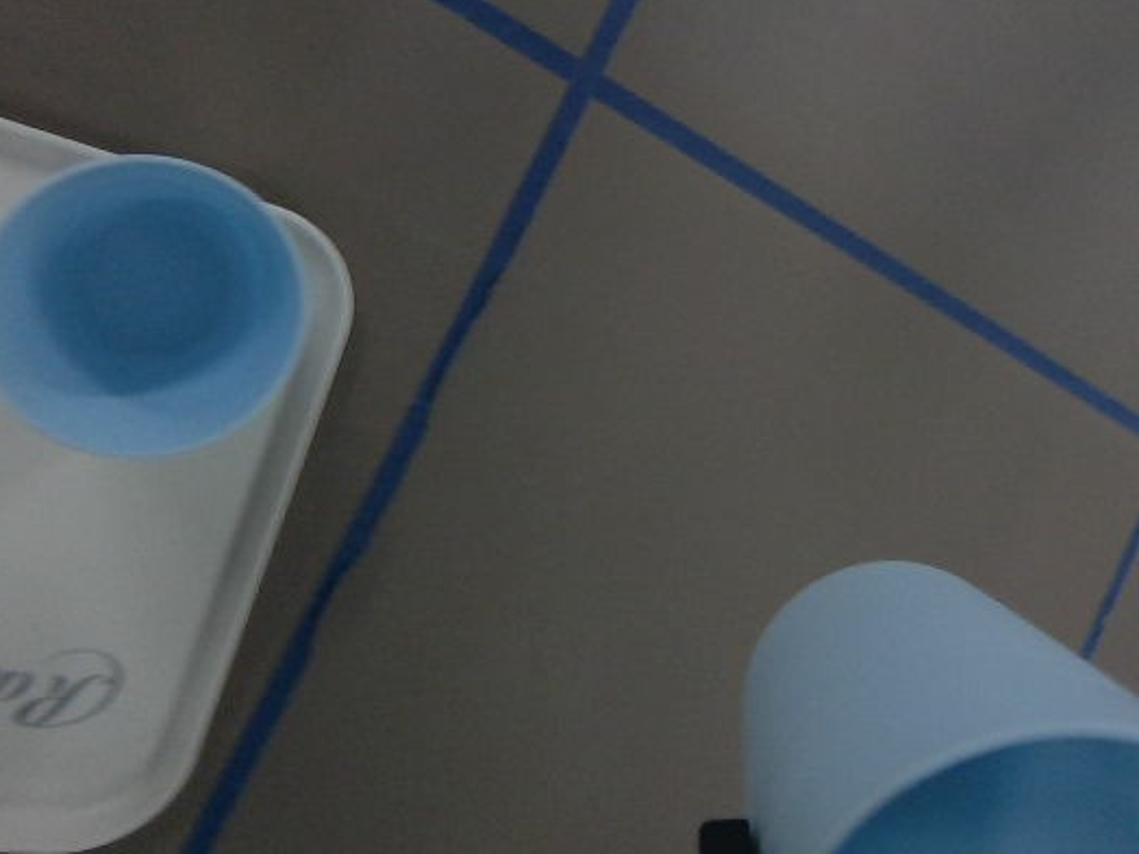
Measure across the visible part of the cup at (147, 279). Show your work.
Actual size ≈ 9.0 cm
Edge pixels: (147, 157), (147, 455)
Apparent size = 455 - 157 = 298 px
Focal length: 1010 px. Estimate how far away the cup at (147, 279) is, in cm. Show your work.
Depth = focal length * actual size / apparent size = 1010 * 9.0 / 298 = 30.5 cm
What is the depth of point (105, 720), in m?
0.330
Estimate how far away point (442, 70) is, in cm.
37.1
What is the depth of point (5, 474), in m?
0.306
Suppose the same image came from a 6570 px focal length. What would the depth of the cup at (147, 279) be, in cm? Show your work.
Depth = focal length * actual size / apparent size = 6570 * 9.0 / 298 = 198.4 cm
